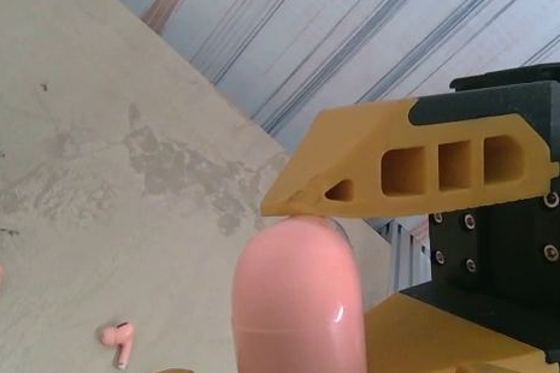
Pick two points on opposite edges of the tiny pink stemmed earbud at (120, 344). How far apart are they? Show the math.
True size ≈ 2.0 cm
Edges: (103, 343), (132, 346)
Apparent size = √((132 - 103)² + (346 - 343)²) = 29 px
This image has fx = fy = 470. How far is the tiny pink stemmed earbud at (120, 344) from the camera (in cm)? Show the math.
Depth = focal length · true size / apparent size = 470 · 2.0 / 29 = 32.4 cm
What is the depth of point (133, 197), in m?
0.426
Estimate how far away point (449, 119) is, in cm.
10.2
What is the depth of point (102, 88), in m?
0.480
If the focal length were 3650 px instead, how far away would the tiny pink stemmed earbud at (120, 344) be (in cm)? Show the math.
Depth = focal length · true size / apparent size = 3650 · 2.0 / 29 = 251.7 cm
